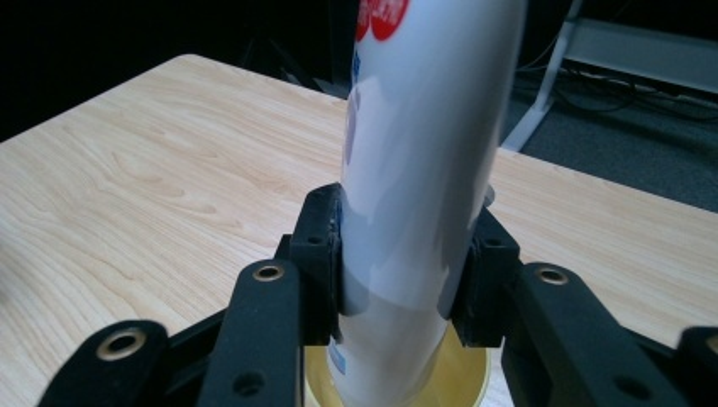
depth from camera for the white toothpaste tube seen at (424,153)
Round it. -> 2 inches
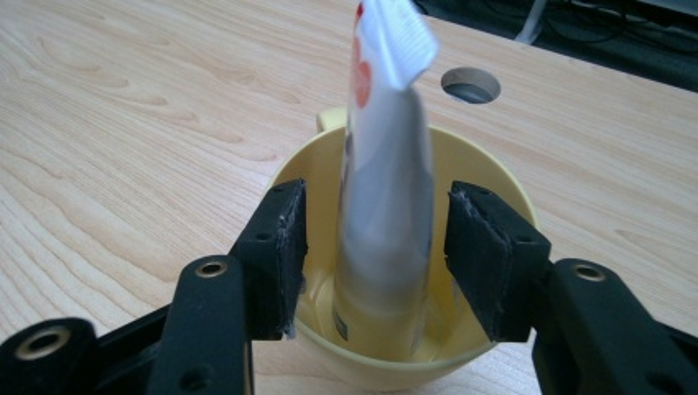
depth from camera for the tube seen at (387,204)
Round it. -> 3 inches
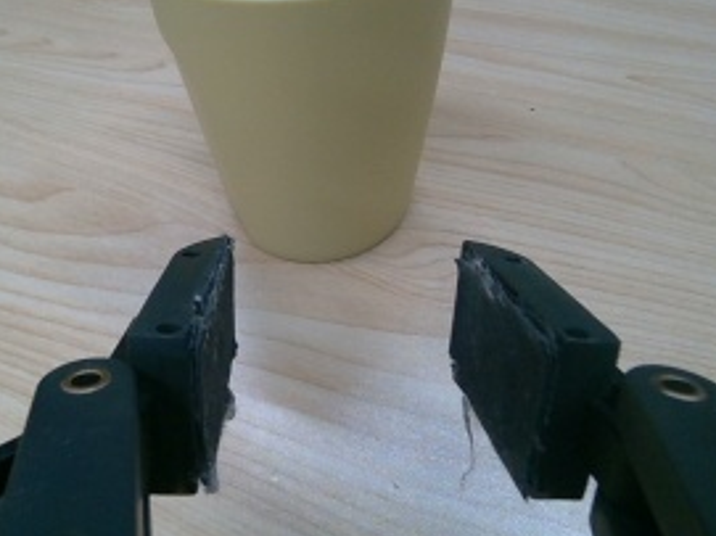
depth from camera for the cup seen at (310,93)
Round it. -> 6 inches
